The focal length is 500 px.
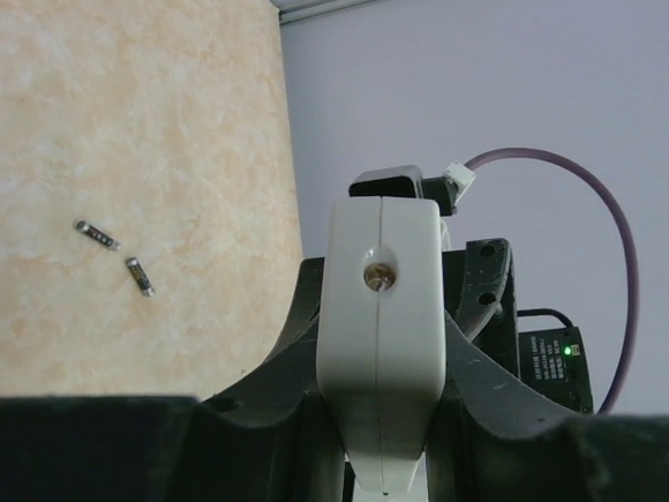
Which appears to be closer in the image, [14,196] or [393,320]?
[393,320]

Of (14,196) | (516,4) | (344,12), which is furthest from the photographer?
(344,12)

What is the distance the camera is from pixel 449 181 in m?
0.297

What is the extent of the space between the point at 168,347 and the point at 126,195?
0.164 m

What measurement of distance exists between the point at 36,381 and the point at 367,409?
15.93 inches

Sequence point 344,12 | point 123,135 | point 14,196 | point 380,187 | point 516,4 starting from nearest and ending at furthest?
point 380,187 < point 14,196 < point 123,135 < point 516,4 < point 344,12

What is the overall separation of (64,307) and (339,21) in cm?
71.6

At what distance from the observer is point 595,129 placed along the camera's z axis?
0.761 meters

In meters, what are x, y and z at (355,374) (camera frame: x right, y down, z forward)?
(0.004, 0.019, 0.079)

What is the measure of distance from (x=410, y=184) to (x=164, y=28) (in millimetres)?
455

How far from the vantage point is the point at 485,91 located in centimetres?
82.5

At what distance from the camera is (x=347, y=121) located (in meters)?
0.914

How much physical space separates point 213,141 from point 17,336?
0.351m

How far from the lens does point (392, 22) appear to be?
88.3 centimetres

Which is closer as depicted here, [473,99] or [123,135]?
[123,135]

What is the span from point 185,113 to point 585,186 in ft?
1.987

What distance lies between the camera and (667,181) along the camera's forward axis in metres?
0.724

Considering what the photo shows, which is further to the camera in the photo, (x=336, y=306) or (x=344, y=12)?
(x=344, y=12)

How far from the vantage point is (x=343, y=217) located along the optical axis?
9.0 centimetres

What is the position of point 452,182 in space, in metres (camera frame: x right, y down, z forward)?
(0.073, -0.042, 0.299)

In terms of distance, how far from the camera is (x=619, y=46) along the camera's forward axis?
748 mm

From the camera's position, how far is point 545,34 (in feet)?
2.590

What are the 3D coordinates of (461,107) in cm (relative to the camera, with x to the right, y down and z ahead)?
(22.0, -24.6, 83.8)
